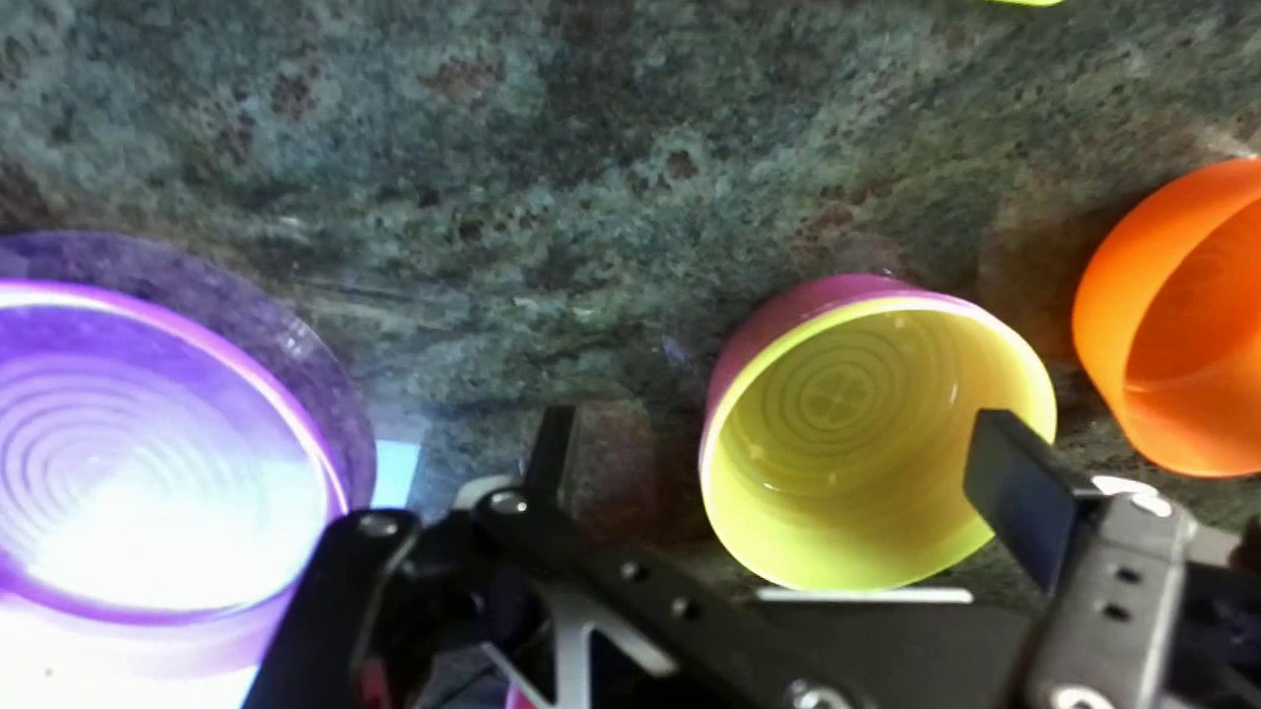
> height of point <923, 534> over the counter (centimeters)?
4.4 cm
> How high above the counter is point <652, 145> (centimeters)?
0.0 cm
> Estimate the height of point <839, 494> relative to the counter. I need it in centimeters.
1.8 cm
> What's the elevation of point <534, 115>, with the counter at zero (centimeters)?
0.0 cm
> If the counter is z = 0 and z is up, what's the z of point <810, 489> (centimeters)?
1.5 cm
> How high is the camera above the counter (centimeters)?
24.3 cm
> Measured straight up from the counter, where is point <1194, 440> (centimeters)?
3.0 cm
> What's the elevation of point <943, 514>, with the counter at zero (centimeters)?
4.1 cm
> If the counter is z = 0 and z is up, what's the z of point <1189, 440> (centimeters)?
3.1 cm
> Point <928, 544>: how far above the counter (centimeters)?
4.8 cm
